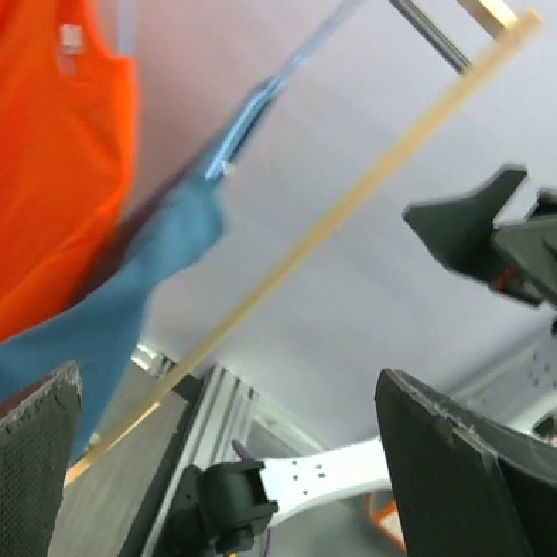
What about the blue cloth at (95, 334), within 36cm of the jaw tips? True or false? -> true
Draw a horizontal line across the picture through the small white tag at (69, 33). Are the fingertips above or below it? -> below
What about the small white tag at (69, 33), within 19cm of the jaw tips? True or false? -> false
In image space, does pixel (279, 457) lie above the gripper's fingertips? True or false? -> false
